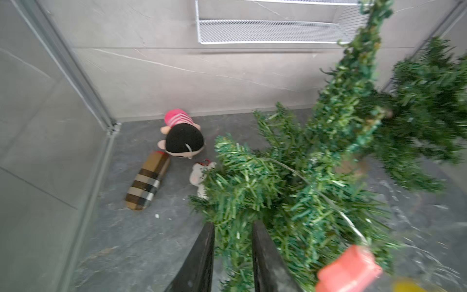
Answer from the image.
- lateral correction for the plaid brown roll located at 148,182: left
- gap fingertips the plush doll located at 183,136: 39.5 centimeters
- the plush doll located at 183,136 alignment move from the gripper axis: left by 14.0 centimeters; down by 11.2 centimeters
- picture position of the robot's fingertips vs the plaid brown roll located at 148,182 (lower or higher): lower
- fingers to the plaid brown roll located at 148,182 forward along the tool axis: 27.2 centimeters
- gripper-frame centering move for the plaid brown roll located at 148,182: left by 22.2 centimeters; down by 19.7 centimeters
